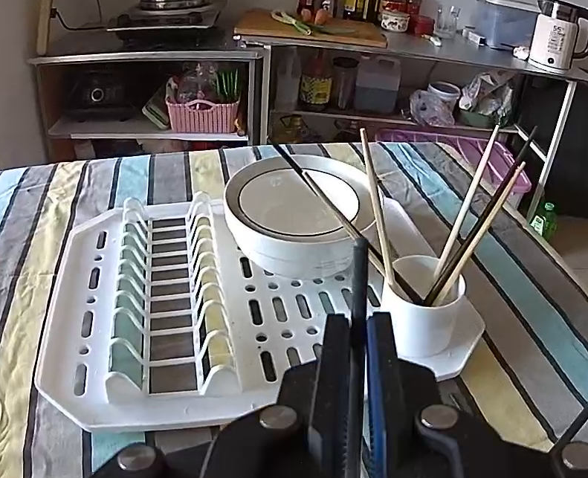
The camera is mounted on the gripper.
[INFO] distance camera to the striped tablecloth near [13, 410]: 31.2 cm
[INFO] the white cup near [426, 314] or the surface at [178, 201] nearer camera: The white cup near [426, 314]
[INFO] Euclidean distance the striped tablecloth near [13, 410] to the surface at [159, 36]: 114.4 cm
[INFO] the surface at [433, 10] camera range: 152.0 cm
